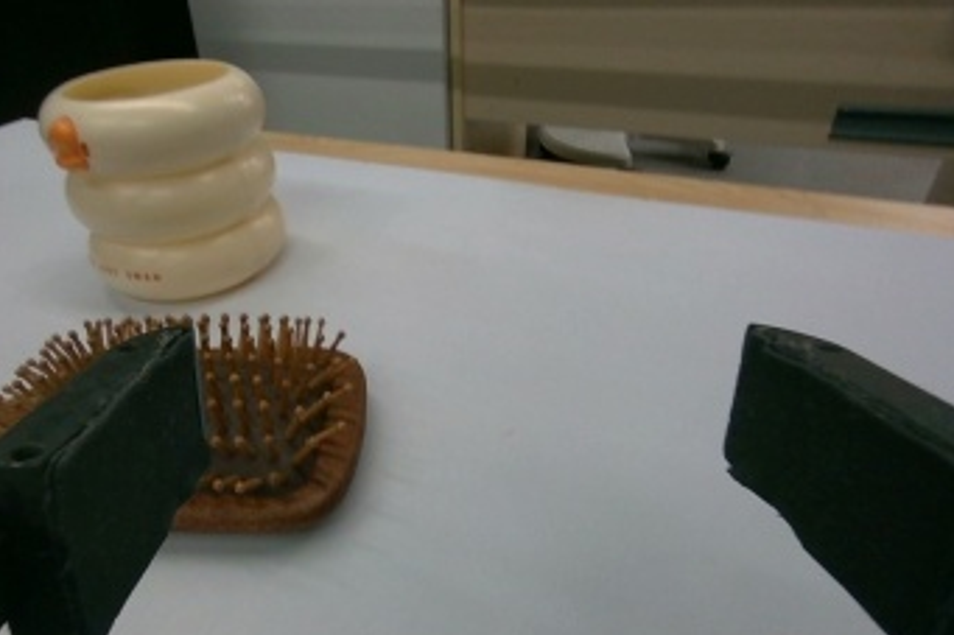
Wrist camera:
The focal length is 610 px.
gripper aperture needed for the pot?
95 millimeters
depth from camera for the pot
270 millimeters
